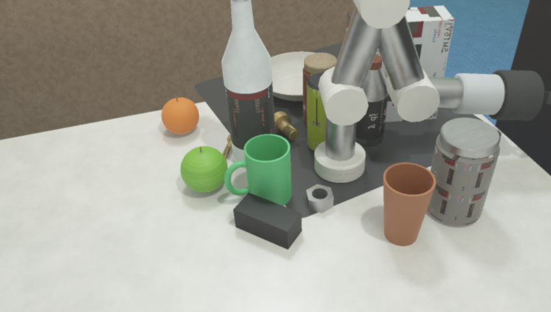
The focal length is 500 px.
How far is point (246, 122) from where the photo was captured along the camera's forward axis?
792 mm

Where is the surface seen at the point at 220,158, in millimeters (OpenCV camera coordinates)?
(-86, 4, 788)

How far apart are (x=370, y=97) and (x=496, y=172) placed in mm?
239

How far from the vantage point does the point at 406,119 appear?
0.76 meters

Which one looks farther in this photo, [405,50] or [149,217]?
[149,217]

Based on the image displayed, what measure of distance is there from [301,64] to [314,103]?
0.985ft

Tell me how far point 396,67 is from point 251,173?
0.26 metres

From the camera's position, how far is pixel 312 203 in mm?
760

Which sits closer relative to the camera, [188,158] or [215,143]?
[188,158]

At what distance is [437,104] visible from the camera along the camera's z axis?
742 millimetres

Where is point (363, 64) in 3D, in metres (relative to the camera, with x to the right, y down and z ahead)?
(0.123, -0.128, 0.699)

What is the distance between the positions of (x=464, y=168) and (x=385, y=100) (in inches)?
8.62

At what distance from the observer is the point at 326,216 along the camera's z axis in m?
0.76

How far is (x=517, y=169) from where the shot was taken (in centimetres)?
82.1

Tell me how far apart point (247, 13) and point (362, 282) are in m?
0.40

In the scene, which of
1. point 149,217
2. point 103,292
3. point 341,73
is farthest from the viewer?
point 149,217

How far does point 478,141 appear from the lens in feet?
2.15

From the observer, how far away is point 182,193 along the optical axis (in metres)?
0.81

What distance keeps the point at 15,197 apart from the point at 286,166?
0.46 metres

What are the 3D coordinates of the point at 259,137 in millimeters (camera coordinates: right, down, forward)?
(-24, -28, 769)

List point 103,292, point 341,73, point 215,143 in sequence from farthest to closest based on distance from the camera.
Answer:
point 215,143 → point 341,73 → point 103,292

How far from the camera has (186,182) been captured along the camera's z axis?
0.79 m

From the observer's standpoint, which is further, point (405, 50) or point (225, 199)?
point (225, 199)
